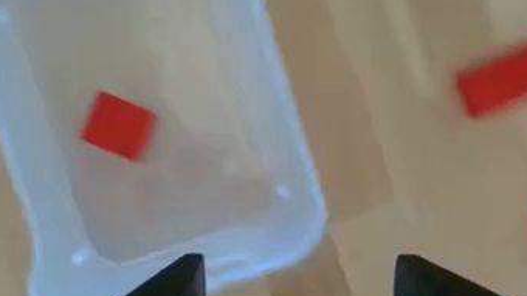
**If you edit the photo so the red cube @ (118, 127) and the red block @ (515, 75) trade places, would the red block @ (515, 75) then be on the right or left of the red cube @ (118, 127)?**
left

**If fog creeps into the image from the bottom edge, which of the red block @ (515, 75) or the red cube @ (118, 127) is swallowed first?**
the red cube

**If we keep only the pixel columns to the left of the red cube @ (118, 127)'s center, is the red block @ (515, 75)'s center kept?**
no

